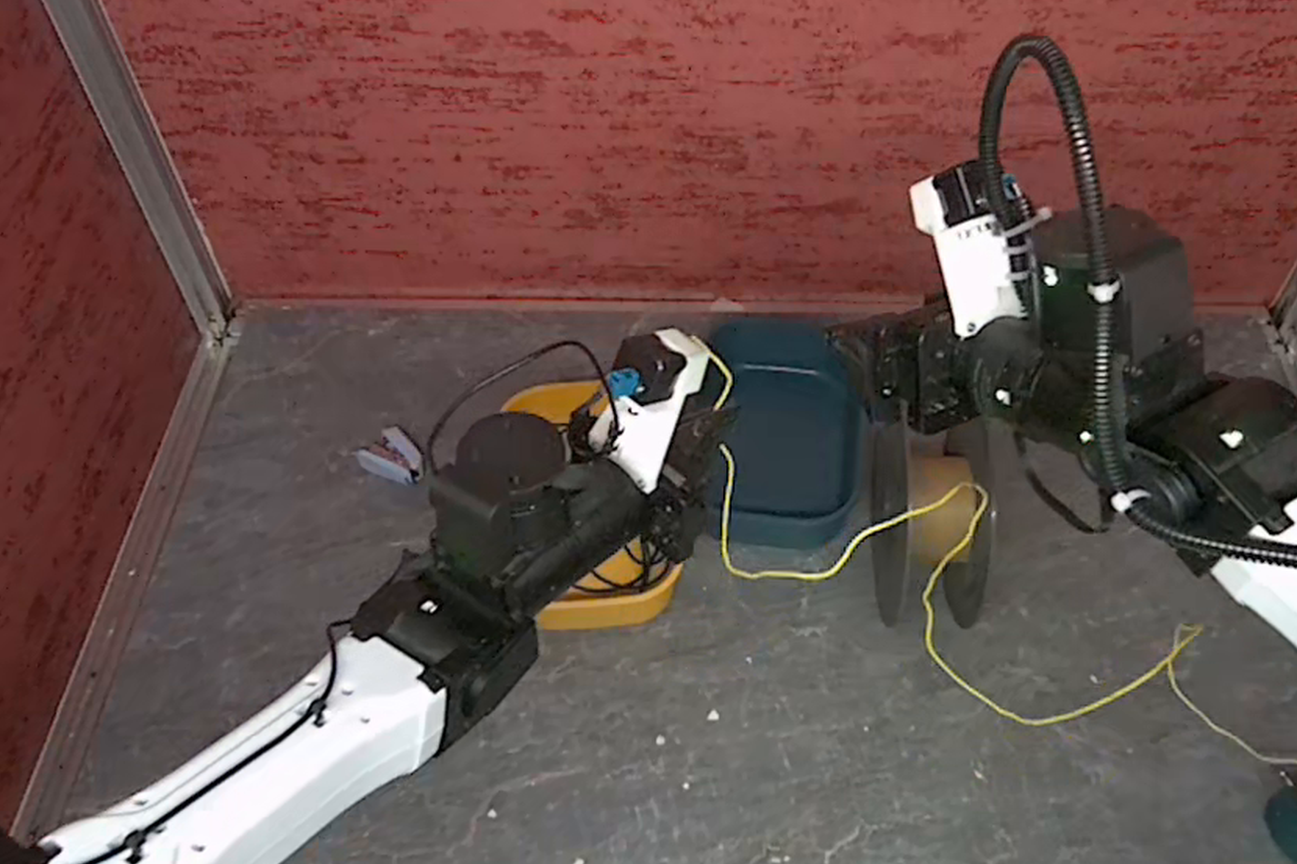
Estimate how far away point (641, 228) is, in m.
1.186
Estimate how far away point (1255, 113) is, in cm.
107.4
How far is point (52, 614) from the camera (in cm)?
99.2
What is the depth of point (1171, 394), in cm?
53.8
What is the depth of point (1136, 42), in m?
1.013
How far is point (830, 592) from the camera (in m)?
1.006
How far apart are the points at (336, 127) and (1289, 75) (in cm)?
89.8
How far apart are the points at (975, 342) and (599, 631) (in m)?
0.491
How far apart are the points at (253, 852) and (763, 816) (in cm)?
48.6
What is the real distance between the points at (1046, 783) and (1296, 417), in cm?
50.0
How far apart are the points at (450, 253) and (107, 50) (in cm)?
37.0
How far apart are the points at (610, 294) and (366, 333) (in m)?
0.269
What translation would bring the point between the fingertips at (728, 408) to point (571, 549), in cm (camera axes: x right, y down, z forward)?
-9.3, 8.2, -10.3
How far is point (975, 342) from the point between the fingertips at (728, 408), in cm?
19.1
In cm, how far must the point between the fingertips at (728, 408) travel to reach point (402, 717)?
30.4
